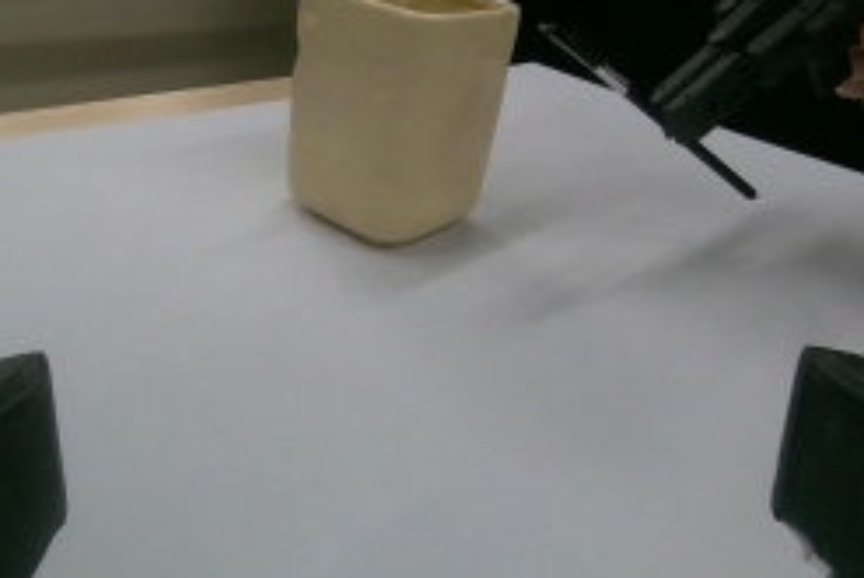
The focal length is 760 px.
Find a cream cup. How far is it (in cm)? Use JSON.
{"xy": [400, 103], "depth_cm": 32.8}
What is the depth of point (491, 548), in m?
0.222
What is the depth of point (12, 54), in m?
1.486
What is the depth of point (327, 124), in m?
0.354
